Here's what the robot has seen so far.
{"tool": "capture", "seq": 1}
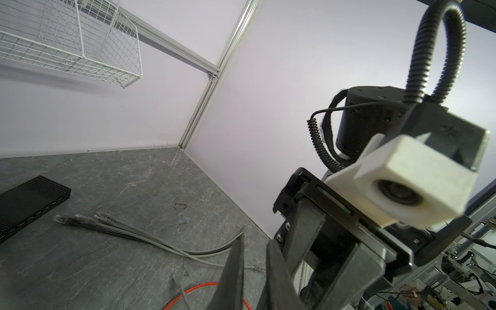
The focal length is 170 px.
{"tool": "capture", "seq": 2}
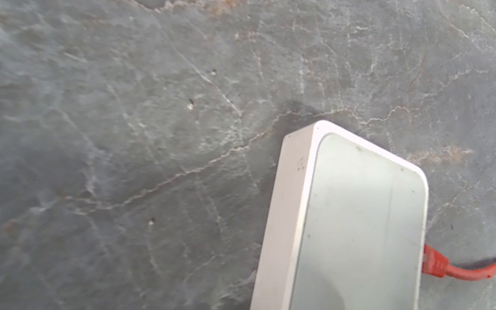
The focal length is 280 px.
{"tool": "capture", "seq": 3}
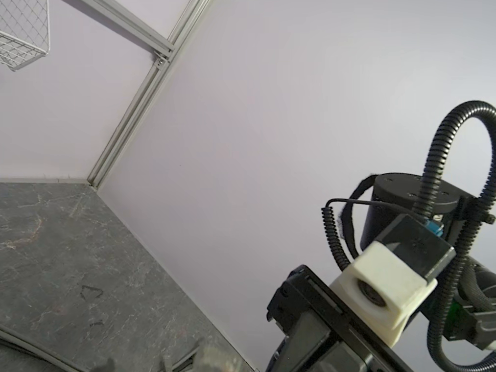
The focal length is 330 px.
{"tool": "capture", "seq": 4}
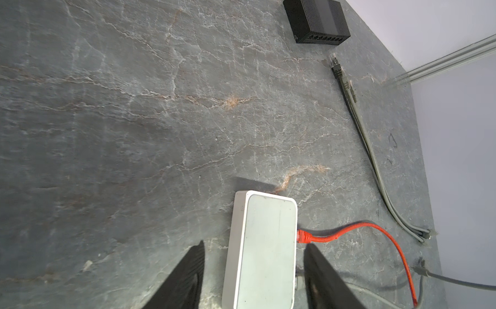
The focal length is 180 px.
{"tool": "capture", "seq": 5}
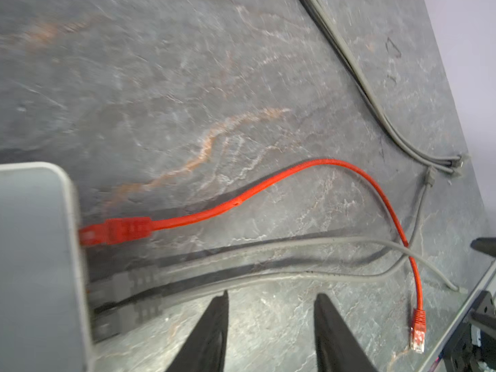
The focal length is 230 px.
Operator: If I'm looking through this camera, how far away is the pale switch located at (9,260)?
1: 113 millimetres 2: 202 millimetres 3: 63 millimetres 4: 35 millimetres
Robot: 1: 113 millimetres
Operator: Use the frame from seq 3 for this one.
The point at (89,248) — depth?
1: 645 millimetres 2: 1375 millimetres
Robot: 1: 645 millimetres
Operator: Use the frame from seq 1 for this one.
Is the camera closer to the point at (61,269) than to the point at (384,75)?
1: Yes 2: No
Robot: 1: Yes
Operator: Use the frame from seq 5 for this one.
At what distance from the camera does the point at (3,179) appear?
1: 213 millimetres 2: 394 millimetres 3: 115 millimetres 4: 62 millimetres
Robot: 3: 115 millimetres
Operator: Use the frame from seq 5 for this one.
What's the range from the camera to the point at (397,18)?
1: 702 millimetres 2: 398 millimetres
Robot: 2: 398 millimetres
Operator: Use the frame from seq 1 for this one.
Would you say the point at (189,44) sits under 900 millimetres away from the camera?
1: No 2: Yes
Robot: 2: Yes
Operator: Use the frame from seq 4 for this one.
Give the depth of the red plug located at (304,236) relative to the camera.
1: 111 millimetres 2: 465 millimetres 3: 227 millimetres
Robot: 3: 227 millimetres
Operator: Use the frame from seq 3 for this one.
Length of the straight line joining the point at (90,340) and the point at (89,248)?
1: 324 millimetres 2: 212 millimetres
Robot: 2: 212 millimetres
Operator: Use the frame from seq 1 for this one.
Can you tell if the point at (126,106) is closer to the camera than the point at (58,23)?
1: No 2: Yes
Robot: 1: No
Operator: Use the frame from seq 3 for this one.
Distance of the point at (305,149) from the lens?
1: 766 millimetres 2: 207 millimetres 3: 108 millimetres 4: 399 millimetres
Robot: 1: 766 millimetres
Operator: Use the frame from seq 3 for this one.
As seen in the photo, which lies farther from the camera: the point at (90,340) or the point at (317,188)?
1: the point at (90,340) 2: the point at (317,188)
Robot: 2: the point at (317,188)
